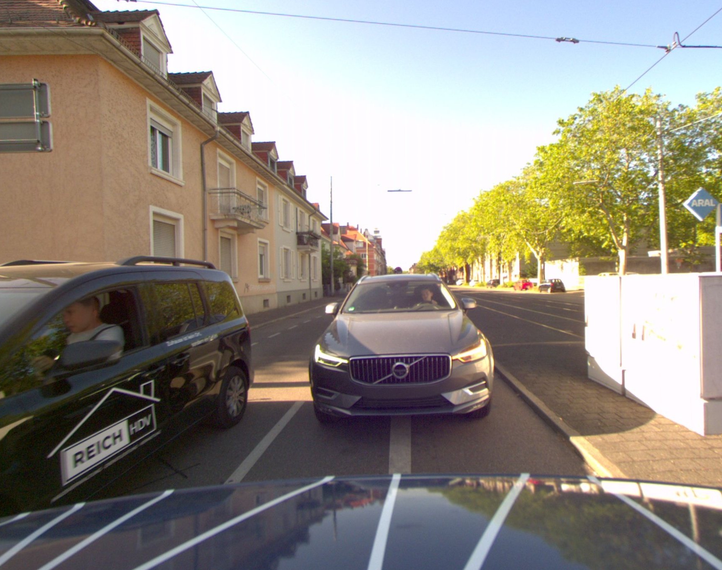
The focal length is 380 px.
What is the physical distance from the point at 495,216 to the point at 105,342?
43.3 meters

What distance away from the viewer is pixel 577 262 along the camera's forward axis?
41892 mm

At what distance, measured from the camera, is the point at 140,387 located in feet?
9.92

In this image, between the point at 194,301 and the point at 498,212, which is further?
the point at 498,212

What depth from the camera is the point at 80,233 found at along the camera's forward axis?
32.5 ft

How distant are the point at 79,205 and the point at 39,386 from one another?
951cm

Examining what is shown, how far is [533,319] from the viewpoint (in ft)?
43.1

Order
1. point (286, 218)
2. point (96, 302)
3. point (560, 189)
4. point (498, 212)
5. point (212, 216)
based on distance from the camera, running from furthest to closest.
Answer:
1. point (498, 212)
2. point (560, 189)
3. point (286, 218)
4. point (212, 216)
5. point (96, 302)

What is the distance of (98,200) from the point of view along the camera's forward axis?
32.5 ft

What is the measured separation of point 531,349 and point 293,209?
21.1 meters

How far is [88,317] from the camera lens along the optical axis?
2809 mm

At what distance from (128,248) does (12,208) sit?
249 cm

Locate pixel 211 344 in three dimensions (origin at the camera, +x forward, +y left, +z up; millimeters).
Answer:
(4095, 1515, -613)

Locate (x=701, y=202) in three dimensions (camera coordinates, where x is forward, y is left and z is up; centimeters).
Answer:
(2151, -2119, 508)

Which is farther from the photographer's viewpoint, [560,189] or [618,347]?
[560,189]

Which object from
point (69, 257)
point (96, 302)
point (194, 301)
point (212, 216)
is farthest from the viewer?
point (212, 216)

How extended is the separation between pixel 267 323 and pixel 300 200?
42.1ft

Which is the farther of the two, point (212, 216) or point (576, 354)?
point (212, 216)

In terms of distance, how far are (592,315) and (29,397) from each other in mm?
5497

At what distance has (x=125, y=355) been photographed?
3134 millimetres

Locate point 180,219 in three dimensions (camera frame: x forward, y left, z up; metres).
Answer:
(13.23, 5.87, 2.17)

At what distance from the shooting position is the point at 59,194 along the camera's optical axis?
32.7 feet

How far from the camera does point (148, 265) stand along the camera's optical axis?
11.6 metres
